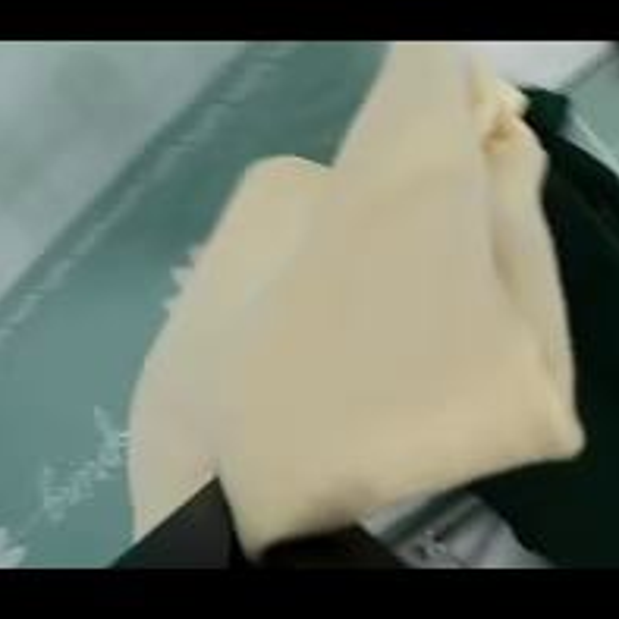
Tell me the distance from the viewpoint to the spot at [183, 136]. 0.475 m
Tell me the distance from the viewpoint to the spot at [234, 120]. 0.469 m
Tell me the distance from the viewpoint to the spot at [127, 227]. 0.489 m
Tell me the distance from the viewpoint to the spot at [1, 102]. 0.485 m
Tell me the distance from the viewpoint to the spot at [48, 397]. 0.516 m
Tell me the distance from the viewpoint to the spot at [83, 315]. 0.503 m
